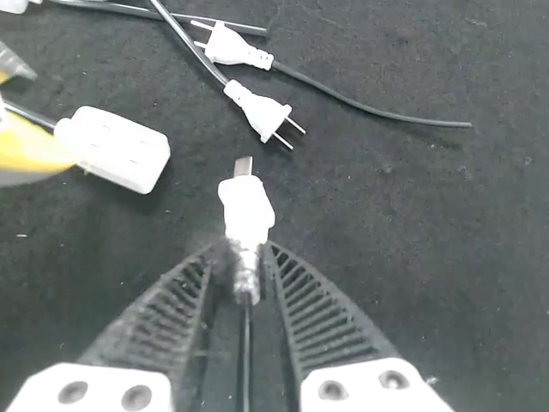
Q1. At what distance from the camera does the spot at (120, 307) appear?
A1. Approximately 7.8 in.

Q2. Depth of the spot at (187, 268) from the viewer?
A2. Approximately 4.4 in.

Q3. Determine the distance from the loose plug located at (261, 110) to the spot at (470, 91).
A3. Approximately 5.6 in.

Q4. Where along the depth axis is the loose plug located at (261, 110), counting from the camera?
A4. Approximately 8.6 in.

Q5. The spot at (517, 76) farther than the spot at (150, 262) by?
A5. Approximately 2.3 in.

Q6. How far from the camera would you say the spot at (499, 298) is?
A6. Approximately 8.9 in.

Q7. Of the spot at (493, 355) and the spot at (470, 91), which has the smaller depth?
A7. The spot at (493, 355).

